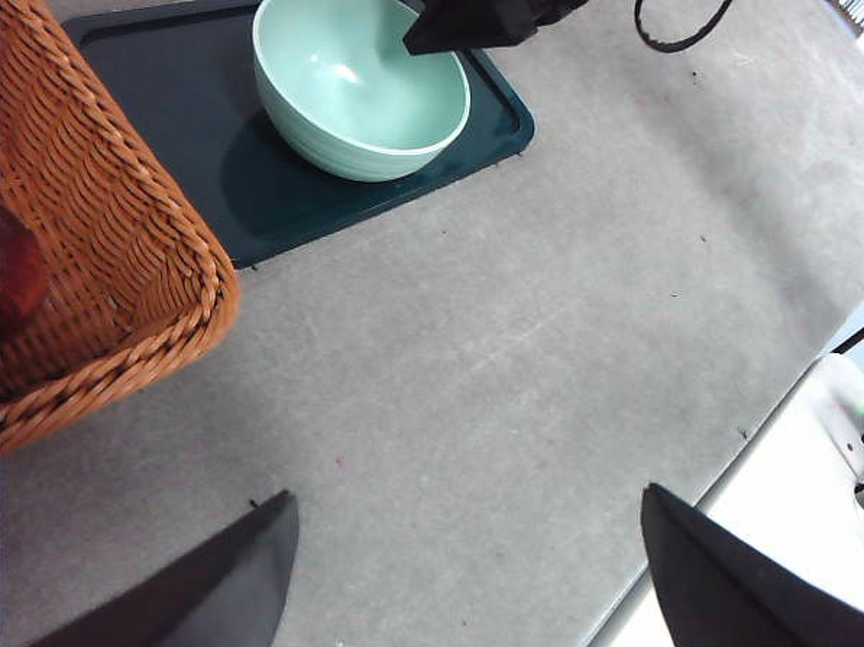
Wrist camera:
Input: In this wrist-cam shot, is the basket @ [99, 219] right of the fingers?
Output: nope
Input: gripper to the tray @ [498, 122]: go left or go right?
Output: right
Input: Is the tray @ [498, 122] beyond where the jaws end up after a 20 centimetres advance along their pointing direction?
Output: yep
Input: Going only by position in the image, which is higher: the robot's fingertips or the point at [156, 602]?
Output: the robot's fingertips
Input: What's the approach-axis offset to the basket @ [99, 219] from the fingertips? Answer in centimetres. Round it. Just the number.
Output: 18
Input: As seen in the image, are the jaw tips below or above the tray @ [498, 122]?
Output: below
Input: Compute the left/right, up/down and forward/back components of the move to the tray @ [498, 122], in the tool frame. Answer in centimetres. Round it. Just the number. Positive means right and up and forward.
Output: (2, 6, 39)
